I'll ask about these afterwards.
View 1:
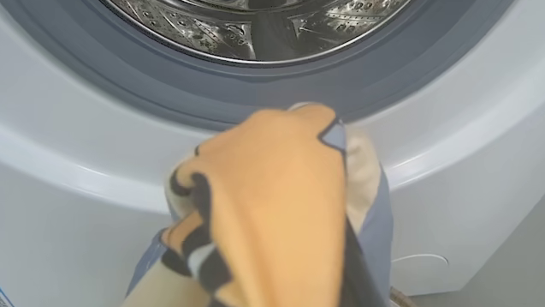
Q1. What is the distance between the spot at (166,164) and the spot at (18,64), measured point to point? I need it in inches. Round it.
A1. 5

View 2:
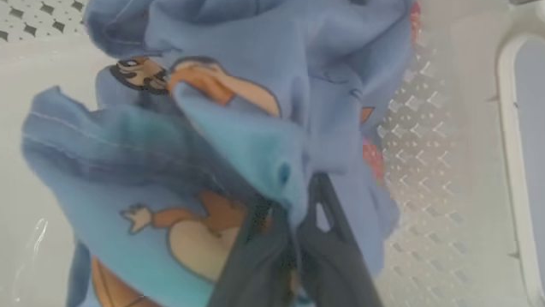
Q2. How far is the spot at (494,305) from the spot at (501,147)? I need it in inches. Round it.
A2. 2

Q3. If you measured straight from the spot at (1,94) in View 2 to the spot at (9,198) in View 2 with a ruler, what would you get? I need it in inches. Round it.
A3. 2

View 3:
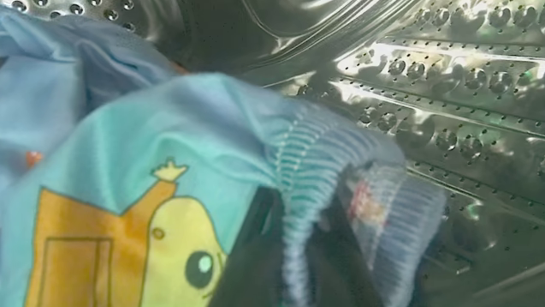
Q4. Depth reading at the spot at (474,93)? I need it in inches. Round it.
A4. 10

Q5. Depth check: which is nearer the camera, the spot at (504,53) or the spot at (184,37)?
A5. spot at (504,53)

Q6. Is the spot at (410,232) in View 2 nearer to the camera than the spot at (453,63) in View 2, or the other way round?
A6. spot at (453,63) in View 2

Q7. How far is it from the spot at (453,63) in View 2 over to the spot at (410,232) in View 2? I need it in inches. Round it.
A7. 3

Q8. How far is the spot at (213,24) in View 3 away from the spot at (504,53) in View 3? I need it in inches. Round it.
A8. 9

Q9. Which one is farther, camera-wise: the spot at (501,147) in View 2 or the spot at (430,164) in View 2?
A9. spot at (430,164) in View 2

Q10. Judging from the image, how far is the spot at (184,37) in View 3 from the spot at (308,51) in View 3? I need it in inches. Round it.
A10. 4

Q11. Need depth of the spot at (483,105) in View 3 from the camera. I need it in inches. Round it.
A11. 10

